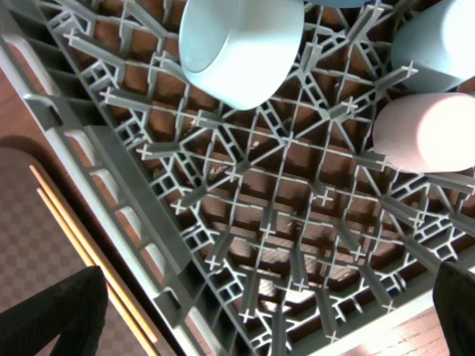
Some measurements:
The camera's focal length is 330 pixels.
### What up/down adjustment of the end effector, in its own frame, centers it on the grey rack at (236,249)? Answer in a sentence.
In the gripper's own frame, the vertical correction needed to align with the grey rack at (236,249) is 154 millimeters down.

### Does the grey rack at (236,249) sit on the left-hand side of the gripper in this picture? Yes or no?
yes

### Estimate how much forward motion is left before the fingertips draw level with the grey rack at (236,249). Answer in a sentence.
Measured along the approach axis, the fingertips are short of the grey rack at (236,249) by 219 millimeters.

